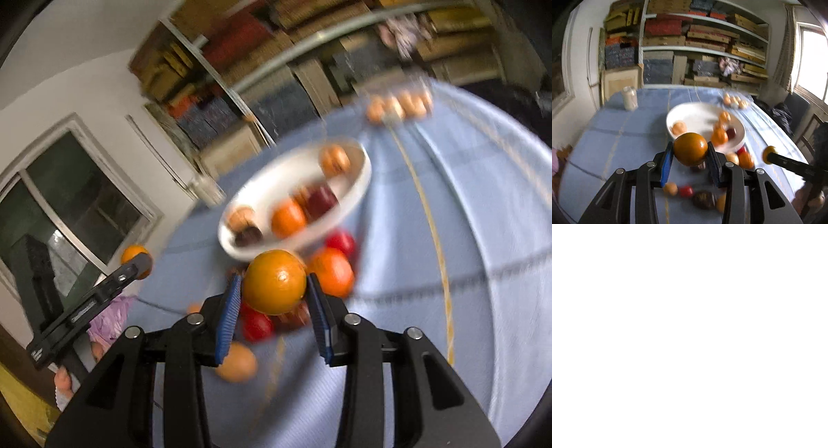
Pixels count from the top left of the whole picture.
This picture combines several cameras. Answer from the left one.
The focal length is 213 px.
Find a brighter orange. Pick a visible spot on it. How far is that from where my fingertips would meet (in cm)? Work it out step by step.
Where the fingertips would meet: at (274, 285), depth ≈ 12.9 cm
Brighter orange: at (276, 281), depth ≈ 10.7 cm
Ahead = object depth − fingertip depth = 10.7 − 12.9 = -2.2 cm
Right of the fingertips ≈ 0.1 cm
Down from the fingertips ≈ -0.8 cm
Distance = √(ahead² + right² + down²) = √((-2.2)² + 0.1² + (-0.8)²) = 2.3 cm
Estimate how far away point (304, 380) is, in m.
0.138
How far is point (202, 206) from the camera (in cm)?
65.7
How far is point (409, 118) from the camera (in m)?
0.301
